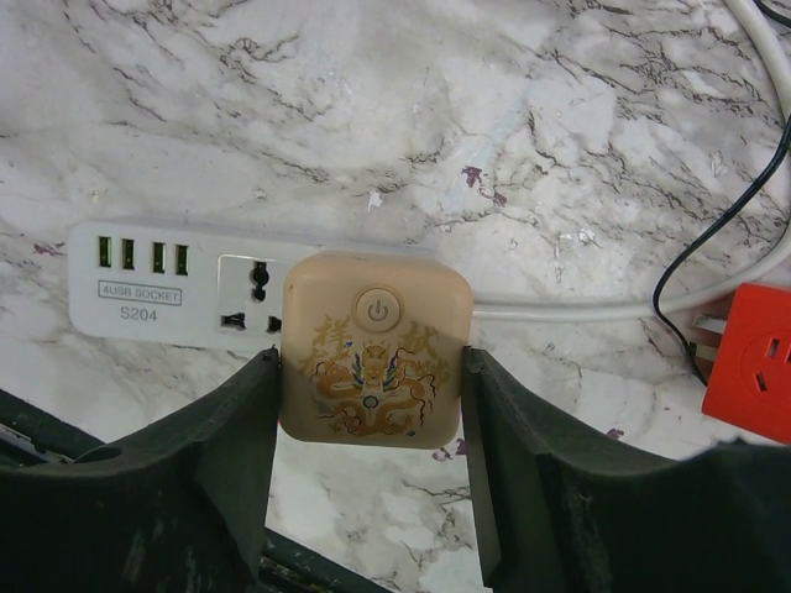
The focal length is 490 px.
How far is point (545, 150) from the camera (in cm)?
22.1
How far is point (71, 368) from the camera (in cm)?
23.6
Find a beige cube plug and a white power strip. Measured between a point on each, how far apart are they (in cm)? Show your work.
Beige cube plug: at (375, 324), depth ~ 14.2 cm
White power strip: at (152, 281), depth ~ 20.4 cm
Offset across the image ~ 9.9 cm
Depth offset = 20.4 - 14.2 = 6.2 cm
Distance = sqrt(offset across the image**2 + depth offset**2) = sqrt(9.9**2 + 6.2**2) = 11.7 cm
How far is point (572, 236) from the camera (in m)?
0.230
